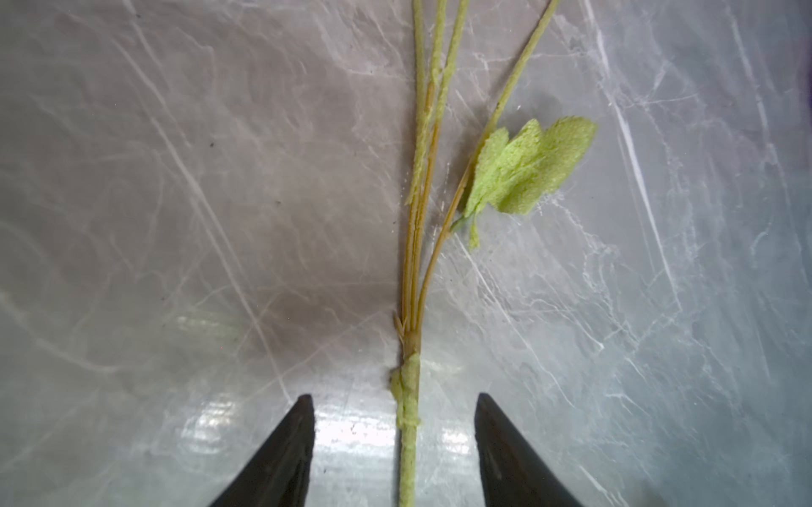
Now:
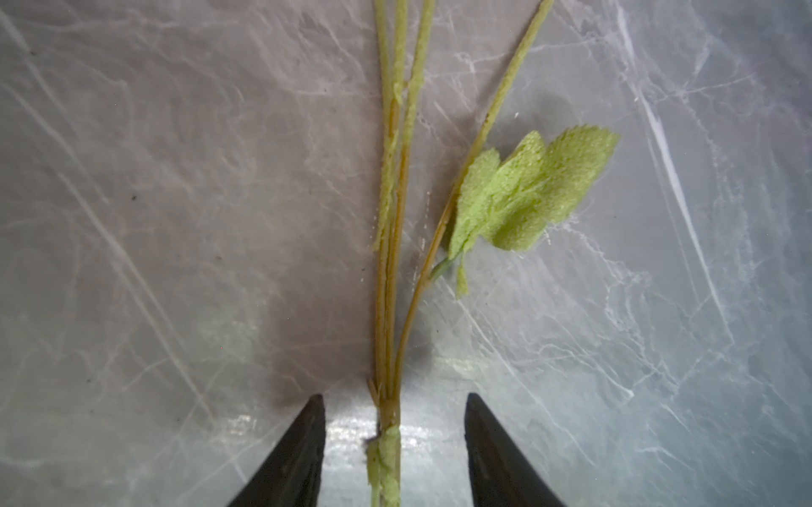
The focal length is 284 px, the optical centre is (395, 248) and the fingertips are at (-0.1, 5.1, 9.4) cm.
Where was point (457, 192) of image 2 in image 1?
[475, 161]
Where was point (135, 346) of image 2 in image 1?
[203, 272]
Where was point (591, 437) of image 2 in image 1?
[569, 381]
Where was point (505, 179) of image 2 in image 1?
[510, 156]
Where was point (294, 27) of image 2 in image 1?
[350, 18]
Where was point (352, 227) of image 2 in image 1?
[387, 187]
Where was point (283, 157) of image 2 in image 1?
[334, 123]
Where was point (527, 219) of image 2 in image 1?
[527, 189]
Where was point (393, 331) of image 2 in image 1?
[418, 275]
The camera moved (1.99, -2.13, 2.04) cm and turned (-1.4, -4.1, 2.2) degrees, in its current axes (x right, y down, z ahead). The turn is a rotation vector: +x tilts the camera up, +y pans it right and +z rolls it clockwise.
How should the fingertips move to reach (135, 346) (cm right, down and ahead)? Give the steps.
Match in image 1: (203, 272)
Lens distortion: small
With the camera's turn undone = (203, 272) rotated by (1.4, 4.1, -2.2) degrees = (232, 271)
Parallax in x = 232 - 135 = 97 px
Pixels from centre = 232 - 395 = -163 px
Depth = (focal length * move right - pixels from centre * move ahead) / parallax = (284 * 1.99 - (-163) * 2.04) / 97 = (565.16 - (-332.52)) / 97 = 897.68 / 97 = 9.3 cm
Right of the camera ≈ -8.5 cm
Down from the camera ≈ 3.0 cm
Offset = (right, down, depth) - fingertips = (-8.5, 3.0, 9.3) - (-0.1, 5.1, 9.4) = (-8.4, -2.1, -0.1) cm
Between the fingers? no
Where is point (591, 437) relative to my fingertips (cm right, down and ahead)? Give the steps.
Match in image 1: (569, 381)
Lens distortion: small
With the camera's turn undone = (569, 381) rotated by (1.4, 4.1, -2.2) degrees = (601, 371)
Parallax in y = 371 - 437 = -66 px
Pixels from centre = 371 - 248 = 123 px
Depth = (focal length * move down - pixels from centre * move ahead) / parallax = (284 * (-2.13) - 123 * 2.04) / (-66) = (-604.92 - 250.92) / (-66) = -855.84 / (-66) = 13.0 cm
Right of the camera ≈ 9.0 cm
Down from the camera ≈ 8.1 cm
Offset = (right, down, depth) - fingertips = (9.0, 8.1, 13.0) - (-0.1, 5.1, 9.4) = (9.1, 3.0, 3.6) cm
Between the fingers? no
